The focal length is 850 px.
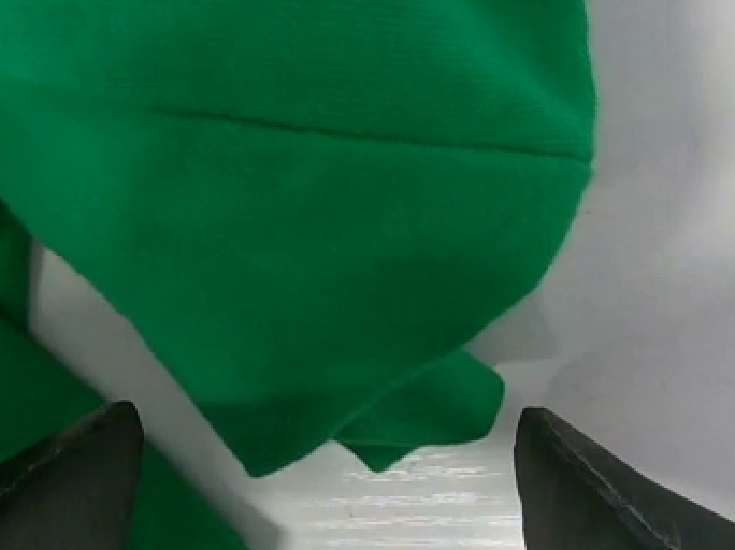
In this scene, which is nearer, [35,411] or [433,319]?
[433,319]

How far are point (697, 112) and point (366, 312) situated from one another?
0.197ft

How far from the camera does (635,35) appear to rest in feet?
0.436

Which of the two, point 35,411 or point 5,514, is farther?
point 35,411

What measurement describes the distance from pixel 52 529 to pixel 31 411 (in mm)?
89

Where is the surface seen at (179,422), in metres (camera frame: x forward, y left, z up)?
(0.185, 0.042, -0.033)

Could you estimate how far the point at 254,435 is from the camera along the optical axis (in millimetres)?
142

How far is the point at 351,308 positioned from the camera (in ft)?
0.439

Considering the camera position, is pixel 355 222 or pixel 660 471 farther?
pixel 660 471

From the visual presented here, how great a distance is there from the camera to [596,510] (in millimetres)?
98

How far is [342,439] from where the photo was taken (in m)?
0.156

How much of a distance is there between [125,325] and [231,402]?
0.053 meters

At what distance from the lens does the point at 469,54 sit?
0.118 m

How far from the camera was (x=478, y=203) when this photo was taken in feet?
0.413

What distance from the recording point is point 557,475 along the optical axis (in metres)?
0.117

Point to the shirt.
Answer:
[252, 24]

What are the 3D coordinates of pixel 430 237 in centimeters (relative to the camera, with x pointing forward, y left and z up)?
(12.9, -1.0, 0.6)

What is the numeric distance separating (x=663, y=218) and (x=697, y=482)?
0.048 meters
